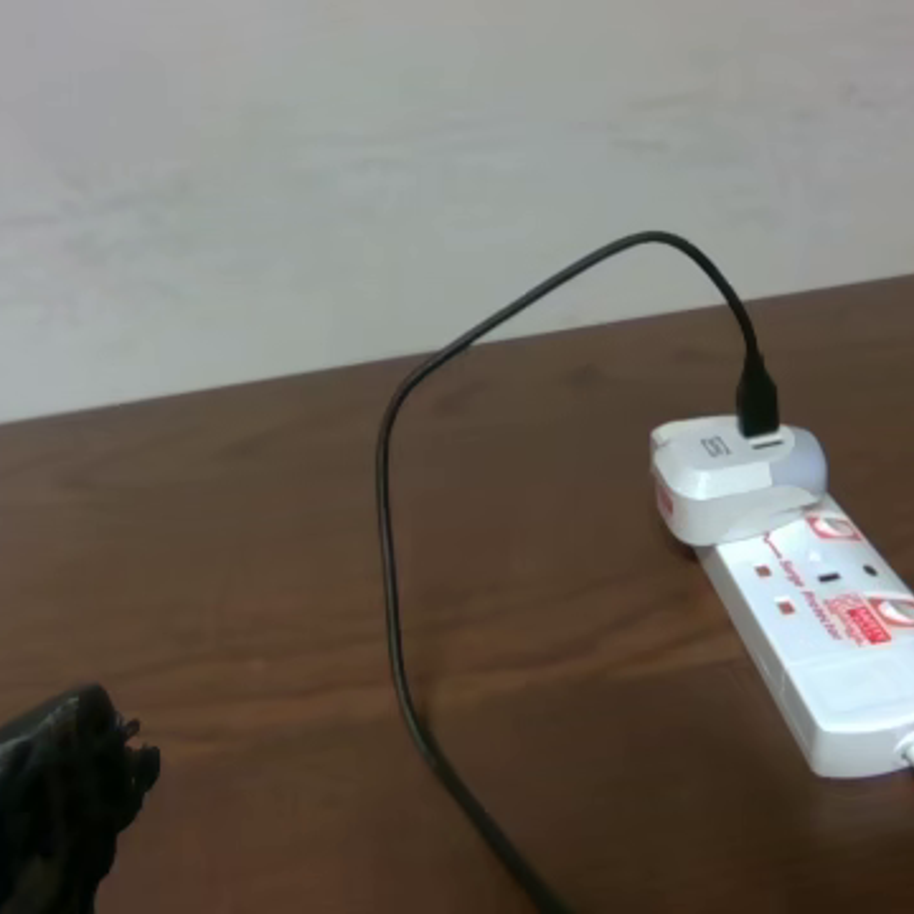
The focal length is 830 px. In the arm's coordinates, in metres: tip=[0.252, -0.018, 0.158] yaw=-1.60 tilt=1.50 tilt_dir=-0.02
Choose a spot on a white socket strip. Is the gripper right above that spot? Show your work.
White socket strip: at (861, 663)
Where the gripper would land: below the picture
Gap right in the picture: about 0.098 m
Gap up in the picture: about 0.146 m
Picture right, in the arm's axes = (cos(yaw), sin(yaw)) = (cos(-1.60), sin(-1.60)) = (-0.029, -1.000)
Picture up, in the arm's axes = (-sin(yaw), cos(yaw)) = (1.000, -0.029)
Move = gap right * picture right + gap up * picture up = 0.098 * (-0.029, -1.000) + 0.146 * (1.000, -0.029) = (0.143, -0.102) m
Goal = tip + move = (0.252, -0.018) + (0.143, -0.102) = (0.395, -0.120) m
Length of the move = sqrt(0.143^2 + (-0.102)^2) = 0.176 m
Lined up (within 0.02 m)? 0.176 >= 0.02, so no
